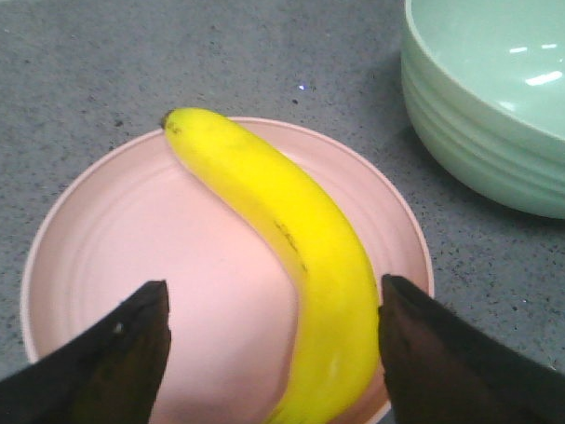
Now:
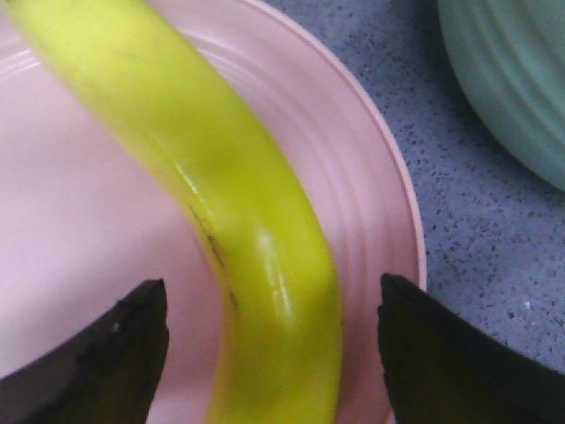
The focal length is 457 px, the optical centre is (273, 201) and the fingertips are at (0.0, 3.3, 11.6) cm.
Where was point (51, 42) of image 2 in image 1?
[198, 148]
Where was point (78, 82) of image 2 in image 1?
[211, 166]
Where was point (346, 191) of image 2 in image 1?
[373, 230]
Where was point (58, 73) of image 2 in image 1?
[198, 168]
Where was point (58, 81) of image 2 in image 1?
[195, 181]
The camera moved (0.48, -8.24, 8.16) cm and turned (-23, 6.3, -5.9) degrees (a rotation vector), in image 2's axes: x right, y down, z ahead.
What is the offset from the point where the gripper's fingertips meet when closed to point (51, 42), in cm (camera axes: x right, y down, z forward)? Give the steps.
In image 1: (198, 148)
Lens distortion: small
Without the rotation = (198, 148) rotated by (23, -6.3, 5.9) degrees = (147, -75)
Shift in y = -75 - 42 = -117 px
Pixels from centre = -75 - 201 = -276 px
Depth = (focal length * move down - pixels from centre * move ahead) / shift = (457 * (-8.24) - (-276) * 8.16) / (-117) = (-3765.68 - (-2252.16)) / (-117) = -1513.52 / (-117) = 12.9 cm
Right of the camera = (x - centre x) * depth / focal length = (51 - 273) * 12.9 / 457 = -6.3 cm
Down from the camera = (y - centre y) * depth / focal length = (42 - 201) * 12.9 / 457 = -4.5 cm
Offset = (right, down, depth) - fingertips = (-6.3, -4.5, 12.9) - (0.0, 3.3, 11.6) = (-6.3, -7.8, 1.3) cm
Is that point where the fingertips would close? no
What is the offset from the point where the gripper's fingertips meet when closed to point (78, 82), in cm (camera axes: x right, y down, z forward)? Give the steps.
In image 1: (211, 166)
Lens distortion: small
Without the rotation = (211, 166) rotated by (23, -6.3, 5.9) degrees = (162, -49)
Shift in y = -49 - 82 = -131 px
Pixels from centre = -49 - 201 = -250 px
Depth = (focal length * move down - pixels from centre * move ahead) / shift = (457 * (-8.24) - (-250) * 8.16) / (-131) = (-3765.68 - (-2040)) / (-131) = -1725.68 / (-131) = 13.2 cm
Right of the camera = (x - centre x) * depth / focal length = (78 - 273) * 13.2 / 457 = -5.6 cm
Down from the camera = (y - centre y) * depth / focal length = (82 - 201) * 13.2 / 457 = -3.4 cm
Offset = (right, down, depth) - fingertips = (-5.6, -3.4, 13.2) - (0.0, 3.3, 11.6) = (-5.6, -6.7, 1.6) cm
Is that point where the fingertips would close? no
